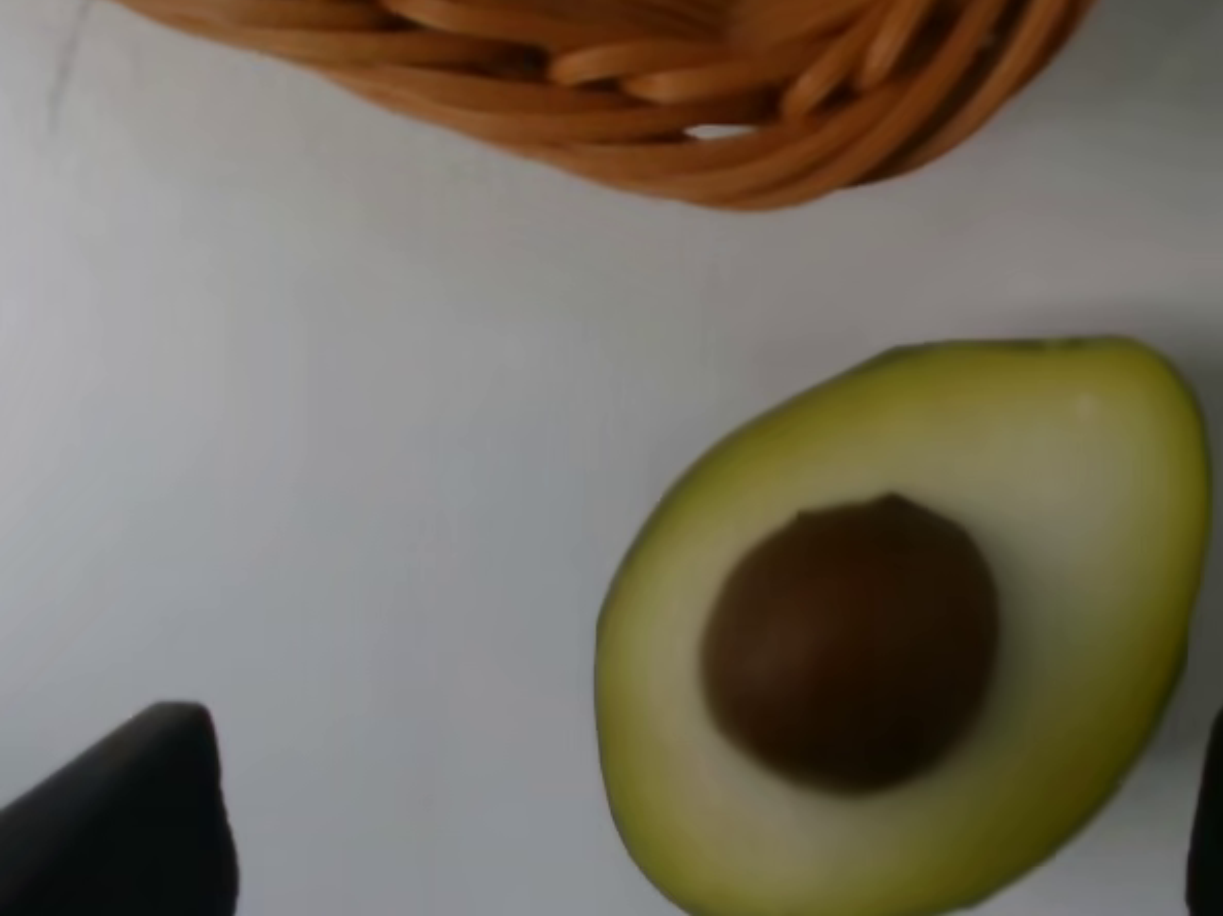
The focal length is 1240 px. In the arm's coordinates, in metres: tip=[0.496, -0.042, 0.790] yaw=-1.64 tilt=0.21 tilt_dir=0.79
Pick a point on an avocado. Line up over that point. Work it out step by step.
Avocado: pixel (891, 632)
Where the gripper would land: (741, 603)
Offset right in the image ≈ 0.018 m
Offset up in the image ≈ -0.001 m
Image right, in the arm's axes = (cos(yaw), sin(yaw)) = (cos(-1.64), sin(-1.64)) = (-0.069, -0.998)
Image up, in the arm's axes = (-sin(yaw), cos(yaw)) = (0.998, -0.069)
Move = offset right · image right + offset up · image up = 0.018 · (-0.069, -0.998) + (-0.001) · (0.998, -0.069) = (-0.002, -0.018) m
Goal = tip + move = (0.496, -0.042) + (-0.002, -0.018) = (0.494, -0.060) m
Length of the move = √((-0.002)² + (-0.018)²) = 0.018 m
Lined up to begin with (within 0.02 m)? 0.018 < 0.02, so yes
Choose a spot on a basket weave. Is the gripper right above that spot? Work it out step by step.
Basket weave: pixel (704, 64)
Where the gripper would land: (741, 603)
Offset right in the image ≈ -0.001 m
Offset up in the image ≈ 0.064 m
Image right, in the arm's axes = (cos(yaw), sin(yaw)) = (cos(-1.64), sin(-1.64)) = (-0.069, -0.998)
Image up, in the arm's axes = (-sin(yaw), cos(yaw)) = (0.998, -0.069)
Move = offset right · image right + offset up · image up = -0.001 · (-0.069, -0.998) + 0.064 · (0.998, -0.069) = (0.064, -0.003) m
Goal = tip + move = (0.496, -0.042) + (0.064, -0.003) = (0.560, -0.045) m
Length of the move = √(0.064² + (-0.003)²) = 0.064 m
Lined up (within 0.02 m)? 0.064 ≥ 0.02, so no
